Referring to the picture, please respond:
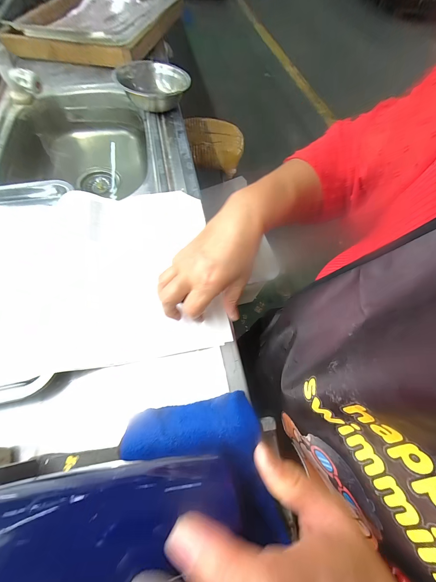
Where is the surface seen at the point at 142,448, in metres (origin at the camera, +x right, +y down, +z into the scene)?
(-0.066, 0.139, 0.205)

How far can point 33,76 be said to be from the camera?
21.76 inches

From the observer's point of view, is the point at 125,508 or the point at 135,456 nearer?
the point at 125,508

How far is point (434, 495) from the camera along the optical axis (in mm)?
133

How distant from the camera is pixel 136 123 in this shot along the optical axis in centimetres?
71.9

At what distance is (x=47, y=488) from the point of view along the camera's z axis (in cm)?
15.5

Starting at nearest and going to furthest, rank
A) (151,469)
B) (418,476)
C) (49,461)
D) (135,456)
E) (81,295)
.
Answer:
(418,476)
(151,469)
(135,456)
(49,461)
(81,295)

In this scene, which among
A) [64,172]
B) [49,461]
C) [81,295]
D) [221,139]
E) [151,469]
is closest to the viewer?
[151,469]

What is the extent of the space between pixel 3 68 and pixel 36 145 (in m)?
0.145

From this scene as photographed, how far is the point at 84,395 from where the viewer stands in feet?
1.074

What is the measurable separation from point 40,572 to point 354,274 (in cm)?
27.7

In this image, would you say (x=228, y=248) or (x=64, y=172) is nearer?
(x=228, y=248)

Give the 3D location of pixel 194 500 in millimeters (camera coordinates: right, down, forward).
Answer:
(-16, 148, 162)

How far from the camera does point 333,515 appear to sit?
0.141m

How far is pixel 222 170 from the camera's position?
0.931 m

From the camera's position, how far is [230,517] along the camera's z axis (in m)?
0.156

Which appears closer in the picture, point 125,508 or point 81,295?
point 125,508

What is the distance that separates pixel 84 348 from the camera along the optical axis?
0.361 meters

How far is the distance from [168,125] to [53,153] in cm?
36.1

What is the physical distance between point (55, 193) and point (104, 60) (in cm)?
55.7

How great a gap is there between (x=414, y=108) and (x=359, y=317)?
17.2 cm

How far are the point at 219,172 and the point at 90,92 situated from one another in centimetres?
45.2

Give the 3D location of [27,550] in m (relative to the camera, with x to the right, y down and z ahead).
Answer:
(-0.106, 0.146, 0.129)
